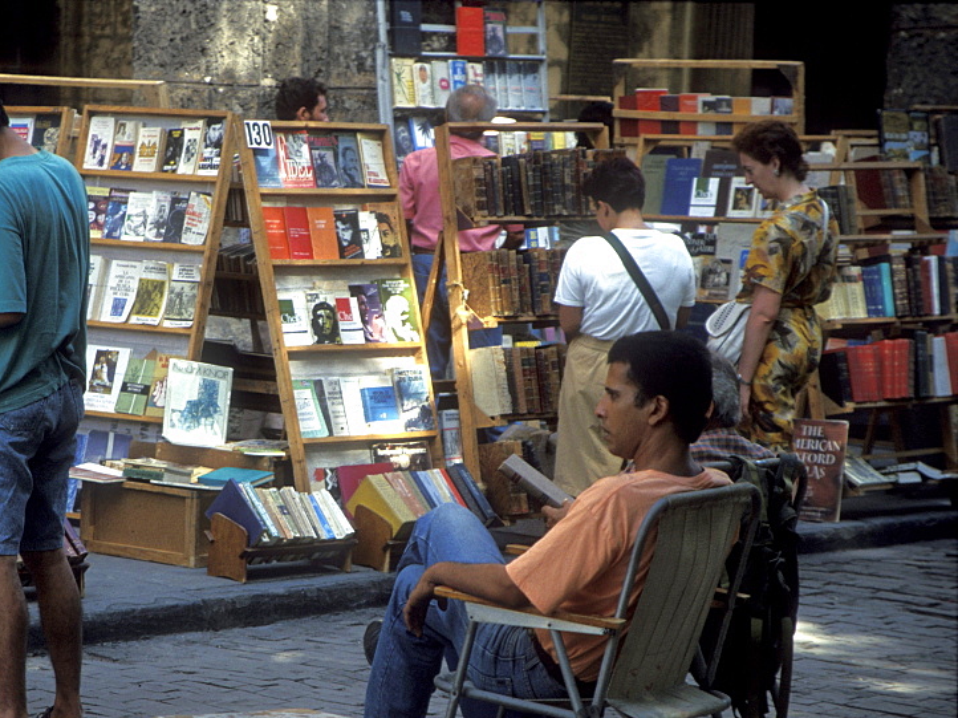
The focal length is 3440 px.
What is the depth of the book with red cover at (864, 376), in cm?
2032.8
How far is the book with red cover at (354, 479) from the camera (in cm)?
1642.2
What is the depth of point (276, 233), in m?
16.45
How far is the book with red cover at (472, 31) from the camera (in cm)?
2464.1
